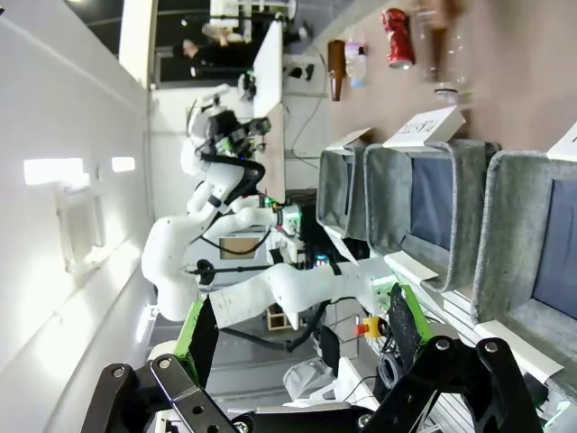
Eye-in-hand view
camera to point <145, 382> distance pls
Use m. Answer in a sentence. Measured from the camera, point <145, 382> is 0.09 m away.
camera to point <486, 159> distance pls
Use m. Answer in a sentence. Measured from the camera, point <486, 159> is 0.41 m away.
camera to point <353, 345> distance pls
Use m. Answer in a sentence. Measured from the camera, point <353, 345> is 2.49 m away.
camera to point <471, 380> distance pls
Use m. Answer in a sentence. Measured from the camera, point <471, 380> is 0.09 m away.
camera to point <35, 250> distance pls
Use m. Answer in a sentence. Measured from the camera, point <35, 250> is 1.84 m away.
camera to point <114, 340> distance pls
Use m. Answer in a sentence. Measured from the camera, point <114, 340> is 3.09 m away.
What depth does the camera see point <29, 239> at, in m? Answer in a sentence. By my estimate, point <29, 239> is 1.76 m from the camera.
